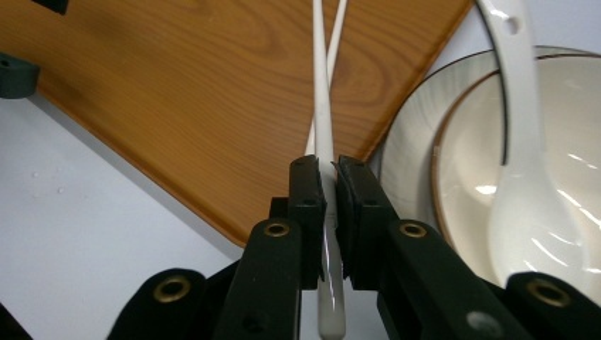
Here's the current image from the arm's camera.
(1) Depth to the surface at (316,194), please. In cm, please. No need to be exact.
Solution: The camera is 8cm from the surface at (316,194).
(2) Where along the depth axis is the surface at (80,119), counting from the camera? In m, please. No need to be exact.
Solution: Around 0.19m.
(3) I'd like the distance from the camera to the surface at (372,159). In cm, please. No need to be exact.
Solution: It's roughly 18cm from the lens.
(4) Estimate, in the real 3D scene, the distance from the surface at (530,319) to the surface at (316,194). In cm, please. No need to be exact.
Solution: I'd say 5cm.
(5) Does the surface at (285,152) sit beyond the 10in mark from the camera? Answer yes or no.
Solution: no
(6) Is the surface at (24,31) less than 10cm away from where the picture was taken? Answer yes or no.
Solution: no
